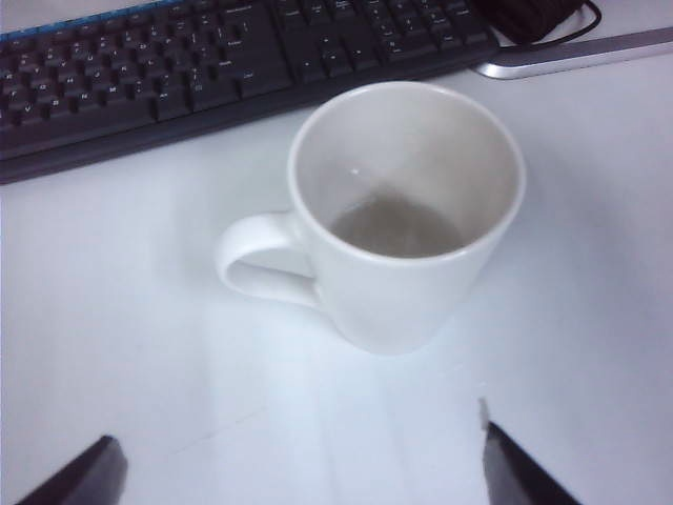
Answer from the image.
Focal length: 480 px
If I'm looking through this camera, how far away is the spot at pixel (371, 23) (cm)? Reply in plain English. The z-distance from the camera to the spot at pixel (371, 23) is 35.6cm.
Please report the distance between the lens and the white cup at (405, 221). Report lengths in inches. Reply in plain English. Seen from the camera, the white cup at (405, 221) lies at a depth of 10.2in.
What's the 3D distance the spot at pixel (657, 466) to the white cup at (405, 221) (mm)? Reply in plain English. The 3D distance between the spot at pixel (657, 466) and the white cup at (405, 221) comes to 173mm.
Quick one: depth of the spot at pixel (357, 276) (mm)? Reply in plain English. The z-distance from the camera to the spot at pixel (357, 276) is 170mm.
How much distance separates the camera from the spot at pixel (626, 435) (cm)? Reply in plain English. From the lens, the spot at pixel (626, 435) is about 24.1cm away.
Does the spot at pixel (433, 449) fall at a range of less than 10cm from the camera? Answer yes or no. No.
